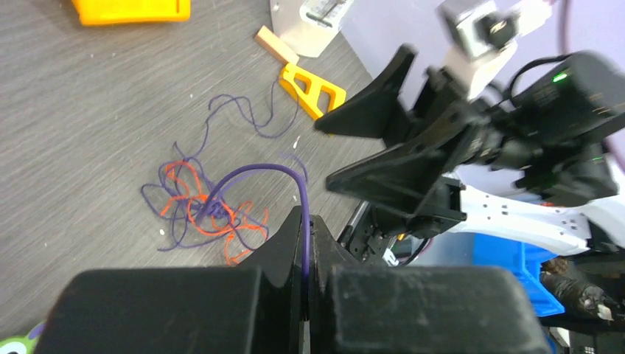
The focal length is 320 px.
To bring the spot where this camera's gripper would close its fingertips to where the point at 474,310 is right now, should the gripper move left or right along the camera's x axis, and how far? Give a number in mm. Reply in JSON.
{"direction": "right", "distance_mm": 19}

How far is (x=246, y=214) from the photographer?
1.343ft

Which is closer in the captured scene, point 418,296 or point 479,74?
point 418,296

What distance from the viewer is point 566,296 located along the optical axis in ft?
8.716

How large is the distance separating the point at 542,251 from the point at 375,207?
0.556m

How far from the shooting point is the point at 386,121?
13.31 inches

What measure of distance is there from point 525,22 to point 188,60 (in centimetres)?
36.8

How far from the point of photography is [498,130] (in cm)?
28.2

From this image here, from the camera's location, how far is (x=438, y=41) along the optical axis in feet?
2.032

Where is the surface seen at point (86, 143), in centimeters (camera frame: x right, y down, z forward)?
(-22.7, -3.5, 31.6)

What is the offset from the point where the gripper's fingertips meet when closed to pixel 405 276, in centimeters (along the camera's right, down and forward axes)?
(1.3, -0.8, -11.6)

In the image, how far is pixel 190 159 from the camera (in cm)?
38.1

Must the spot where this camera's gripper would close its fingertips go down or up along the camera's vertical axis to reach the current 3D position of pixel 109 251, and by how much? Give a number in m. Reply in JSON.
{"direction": "down", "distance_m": 0.053}

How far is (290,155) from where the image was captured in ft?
1.576

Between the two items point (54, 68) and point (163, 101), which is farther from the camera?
point (163, 101)

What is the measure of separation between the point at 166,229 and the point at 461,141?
301mm

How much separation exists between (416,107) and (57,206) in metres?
0.348

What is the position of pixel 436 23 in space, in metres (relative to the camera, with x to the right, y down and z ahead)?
(0.236, -0.294, 0.600)

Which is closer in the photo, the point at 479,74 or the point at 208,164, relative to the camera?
the point at 479,74

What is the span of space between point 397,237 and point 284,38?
0.398m

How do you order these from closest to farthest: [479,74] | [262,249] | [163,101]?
[262,249]
[479,74]
[163,101]

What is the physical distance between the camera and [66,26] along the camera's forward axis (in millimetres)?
331

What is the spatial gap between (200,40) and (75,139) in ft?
0.678

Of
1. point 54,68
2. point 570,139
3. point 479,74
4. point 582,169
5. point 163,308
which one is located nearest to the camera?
point 163,308

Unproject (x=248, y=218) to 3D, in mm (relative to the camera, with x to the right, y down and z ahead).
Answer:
(-82, 52, 410)

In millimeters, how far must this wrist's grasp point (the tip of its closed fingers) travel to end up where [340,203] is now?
378

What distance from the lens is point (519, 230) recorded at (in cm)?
45.2
